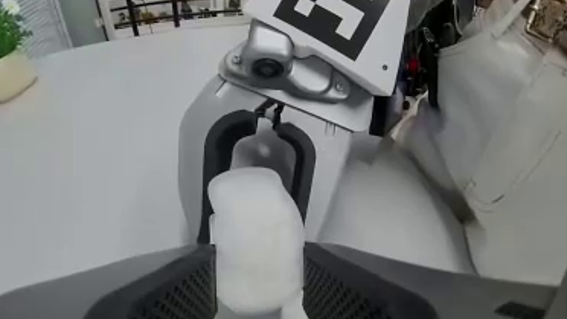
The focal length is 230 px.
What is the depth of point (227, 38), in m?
0.496
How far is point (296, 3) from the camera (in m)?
0.111
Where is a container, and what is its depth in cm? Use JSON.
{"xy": [255, 244], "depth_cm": 9.9}
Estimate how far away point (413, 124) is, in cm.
25.2
